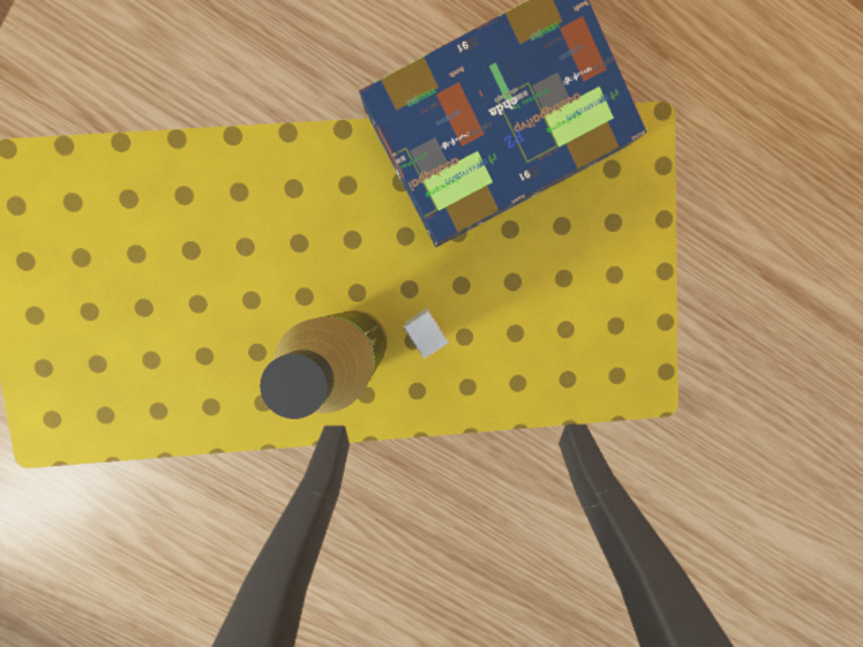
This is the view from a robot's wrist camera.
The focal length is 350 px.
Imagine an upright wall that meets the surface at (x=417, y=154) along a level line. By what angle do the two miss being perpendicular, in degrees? about 0°
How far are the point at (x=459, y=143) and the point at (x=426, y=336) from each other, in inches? about 5.9 inches
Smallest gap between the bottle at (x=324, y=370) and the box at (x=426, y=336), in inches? about 0.8 inches
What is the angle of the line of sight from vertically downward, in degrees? about 5°
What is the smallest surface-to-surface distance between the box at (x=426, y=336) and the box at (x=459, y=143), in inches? about 2.0 inches
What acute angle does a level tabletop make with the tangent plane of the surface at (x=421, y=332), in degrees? about 0°
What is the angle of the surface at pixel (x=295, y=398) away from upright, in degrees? about 90°
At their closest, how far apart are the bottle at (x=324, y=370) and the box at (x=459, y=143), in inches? about 3.1 inches
